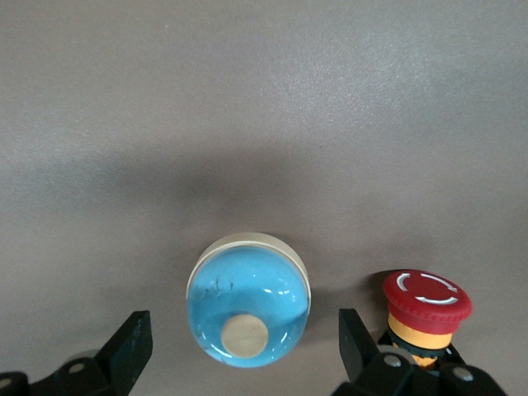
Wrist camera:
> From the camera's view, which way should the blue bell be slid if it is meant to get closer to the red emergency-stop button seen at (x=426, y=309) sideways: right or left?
right
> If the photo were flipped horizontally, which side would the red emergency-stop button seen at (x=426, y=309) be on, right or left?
left
